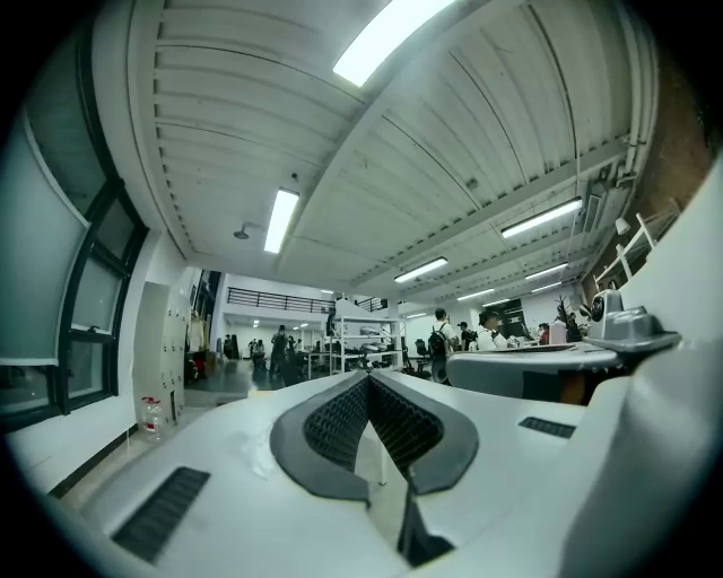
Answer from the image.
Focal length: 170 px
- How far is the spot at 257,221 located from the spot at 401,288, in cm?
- 403cm.
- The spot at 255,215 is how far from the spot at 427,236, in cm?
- 248cm.
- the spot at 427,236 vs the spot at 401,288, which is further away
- The spot at 401,288.
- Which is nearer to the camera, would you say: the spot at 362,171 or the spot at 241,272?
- The spot at 362,171.
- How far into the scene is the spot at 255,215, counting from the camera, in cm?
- 188cm.
